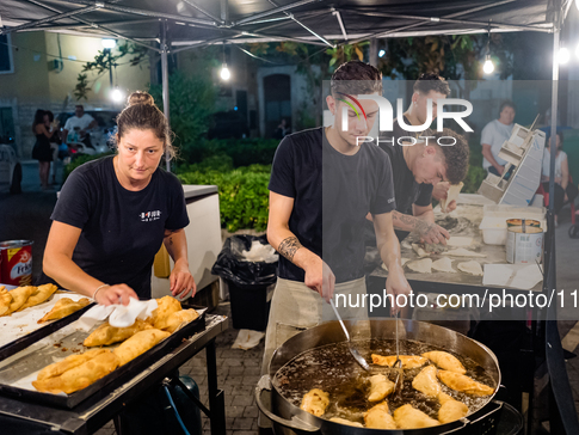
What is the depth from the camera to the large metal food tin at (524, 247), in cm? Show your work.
Edges: (526, 225), (526, 263)
True span parallel to the image plane ≈ 20.6 cm
Span in the image = 263 - 225 = 38 px
Focal length ≈ 480 px
Depth = focal length · true span / span in the image = 480 · 20.6 / 38 = 260.2 cm
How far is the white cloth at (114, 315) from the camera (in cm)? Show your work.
Edges: (80, 320), (157, 304)
True span parallel to the image plane ≈ 31.7 cm
Span in the image = √((157 - 80)² + (320 - 304)²) = 79 px
Depth = focal length · true span / span in the image = 480 · 31.7 / 79 = 192.6 cm
